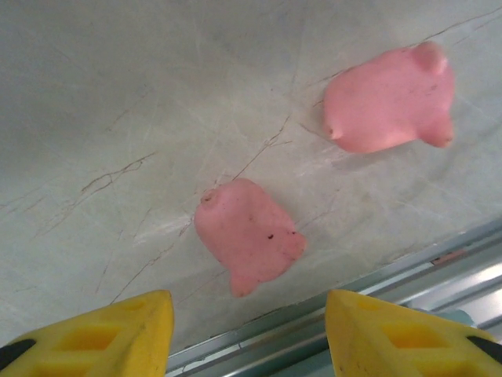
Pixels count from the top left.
- How far away is the pink pig seen at (389, 101) from the hand's fingertips?
- 7.7 centimetres
